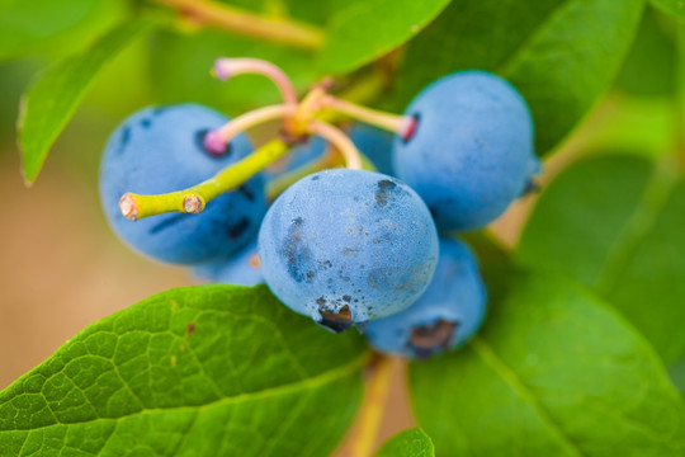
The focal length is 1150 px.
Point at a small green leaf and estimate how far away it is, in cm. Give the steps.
Location: (65, 94)
Edges: (22, 160), (132, 20)
Size in pixels = √((132 − 22)² + (160 − 20)²) = 178 px
True size ≈ 1.8 cm
Depth = focal length × true size ÷ size in pixels = 1150 × 1.8 ÷ 178 = 11.6 cm
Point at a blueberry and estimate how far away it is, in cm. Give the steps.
Location: (348, 246)
Edges: (259, 251), (437, 241)
Size in pixels = √((437 − 259)² + (251 − 241)²) = 178 px
True size ≈ 1.5 cm
Depth = focal length × true size ÷ size in pixels = 1150 × 1.5 ÷ 178 = 9.7 cm
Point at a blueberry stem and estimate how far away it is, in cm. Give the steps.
Location: (204, 188)
Edges: (127, 217), (288, 147)
Size in pixels = √((288 − 127)² + (217 − 147)²) = 176 px
True size ≈ 1.4 cm
Depth = focal length × true size ÷ size in pixels = 1150 × 1.4 ÷ 176 = 9.1 cm
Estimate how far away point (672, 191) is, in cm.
16.0
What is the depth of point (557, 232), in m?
0.149
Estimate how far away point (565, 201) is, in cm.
15.3
